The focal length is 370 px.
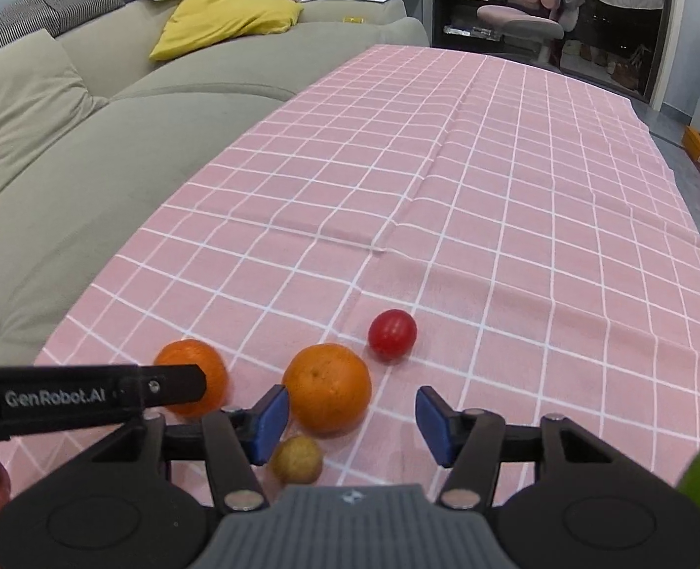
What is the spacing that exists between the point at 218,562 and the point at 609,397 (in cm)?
23.9

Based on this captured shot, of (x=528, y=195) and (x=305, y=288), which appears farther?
(x=528, y=195)

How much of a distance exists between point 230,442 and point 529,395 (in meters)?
0.181

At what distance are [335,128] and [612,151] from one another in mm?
382

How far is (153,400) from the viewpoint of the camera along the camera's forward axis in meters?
0.124

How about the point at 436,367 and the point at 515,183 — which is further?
the point at 515,183

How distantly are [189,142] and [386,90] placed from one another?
30.4cm

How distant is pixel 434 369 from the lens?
212 mm

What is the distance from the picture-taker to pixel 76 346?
238 mm

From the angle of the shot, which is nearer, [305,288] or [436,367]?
[436,367]

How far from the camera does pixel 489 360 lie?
21.2 cm

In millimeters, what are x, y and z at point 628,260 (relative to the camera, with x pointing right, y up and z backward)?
(247, 25, -261)

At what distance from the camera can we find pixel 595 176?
349 millimetres

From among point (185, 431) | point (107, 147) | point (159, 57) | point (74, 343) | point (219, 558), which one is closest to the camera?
point (219, 558)

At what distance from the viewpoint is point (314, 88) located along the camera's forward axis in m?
0.542

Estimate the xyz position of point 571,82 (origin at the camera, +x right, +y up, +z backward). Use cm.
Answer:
(47.1, 44.3, -60.1)

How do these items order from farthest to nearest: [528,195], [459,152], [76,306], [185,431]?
[459,152] > [528,195] > [76,306] > [185,431]

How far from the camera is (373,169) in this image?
356 millimetres

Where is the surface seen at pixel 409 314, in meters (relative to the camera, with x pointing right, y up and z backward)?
(0.035, -0.018, -0.216)

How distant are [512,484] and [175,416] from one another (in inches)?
7.63

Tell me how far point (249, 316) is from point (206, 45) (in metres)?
1.026

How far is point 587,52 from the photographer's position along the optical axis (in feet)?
7.961

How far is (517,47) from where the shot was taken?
1.792 meters
